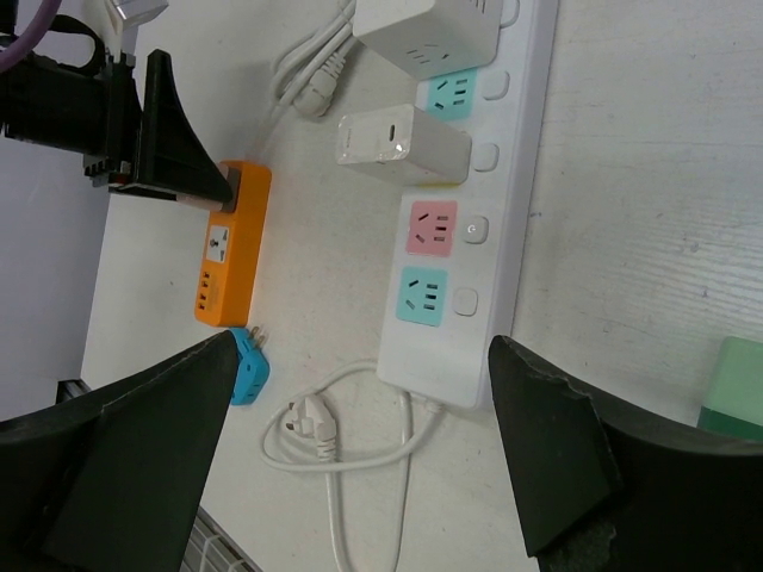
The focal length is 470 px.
Operator: If the plug @ (401, 145) started tipping sideways toward the orange power strip @ (234, 232), which side of the plug @ (401, 145), left or right as the camera sees it, would need a brace?
Robot: Left.
Operator: A speaker who always confuses left and right asks for 'the left one' of the orange power strip @ (234, 232) and the white power strip @ (457, 265) in this picture. Which do they actually want, the white power strip @ (457, 265) or the orange power strip @ (234, 232)?
Robot: The white power strip.
Operator: Suppose you skip the orange power strip @ (234, 232) except when it is farther from the camera than the white power strip @ (457, 265). Do you skip the orange power strip @ (234, 232)?
Robot: No.
Operator: To grab the white power strip @ (457, 265), should the operator jog the gripper to the left or right, as seen in the camera image?
Robot: Right.
